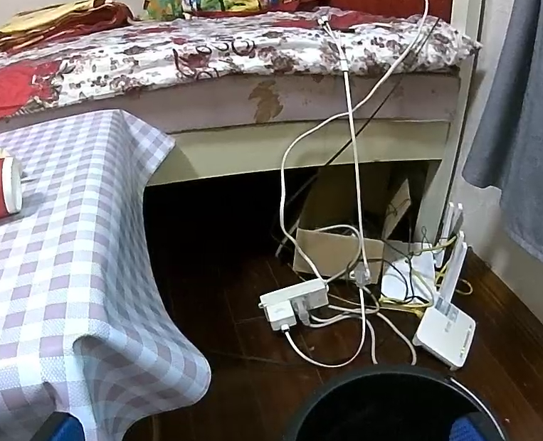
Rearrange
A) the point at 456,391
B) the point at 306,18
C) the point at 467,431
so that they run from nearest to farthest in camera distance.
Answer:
the point at 467,431
the point at 456,391
the point at 306,18

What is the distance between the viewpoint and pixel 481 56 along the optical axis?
2.777 feet

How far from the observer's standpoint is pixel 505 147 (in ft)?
2.13

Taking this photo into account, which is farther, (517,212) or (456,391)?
(517,212)

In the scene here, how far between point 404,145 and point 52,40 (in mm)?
1046

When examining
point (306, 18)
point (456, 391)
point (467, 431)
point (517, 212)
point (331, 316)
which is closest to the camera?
point (467, 431)

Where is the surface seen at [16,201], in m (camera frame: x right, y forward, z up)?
(-0.228, 0.347, 0.025)

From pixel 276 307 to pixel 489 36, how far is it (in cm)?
73.7

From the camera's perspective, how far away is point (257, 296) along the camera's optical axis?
93.2 cm

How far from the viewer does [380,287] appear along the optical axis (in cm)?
94.1

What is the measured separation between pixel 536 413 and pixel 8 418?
82.5cm

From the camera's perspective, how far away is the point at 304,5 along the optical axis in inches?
55.12

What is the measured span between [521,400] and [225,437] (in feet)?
1.82

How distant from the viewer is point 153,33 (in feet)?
3.06

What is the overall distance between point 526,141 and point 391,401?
0.41m

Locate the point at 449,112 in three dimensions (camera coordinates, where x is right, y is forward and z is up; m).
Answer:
(0.390, 0.896, 0.250)

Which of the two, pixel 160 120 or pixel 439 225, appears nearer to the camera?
pixel 160 120

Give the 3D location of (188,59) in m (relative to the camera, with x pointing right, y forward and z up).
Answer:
(-0.136, 0.694, 0.275)

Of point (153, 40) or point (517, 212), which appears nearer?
point (517, 212)

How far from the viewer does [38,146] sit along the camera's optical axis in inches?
20.66

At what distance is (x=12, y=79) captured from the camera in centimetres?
64.3

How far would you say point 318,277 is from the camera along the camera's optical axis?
0.89 meters

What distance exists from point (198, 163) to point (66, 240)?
50.8cm
